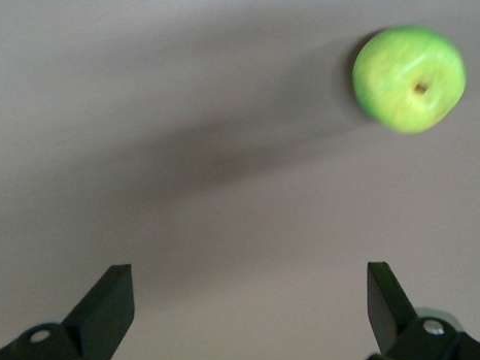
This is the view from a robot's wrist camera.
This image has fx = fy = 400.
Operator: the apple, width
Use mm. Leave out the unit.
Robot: 81
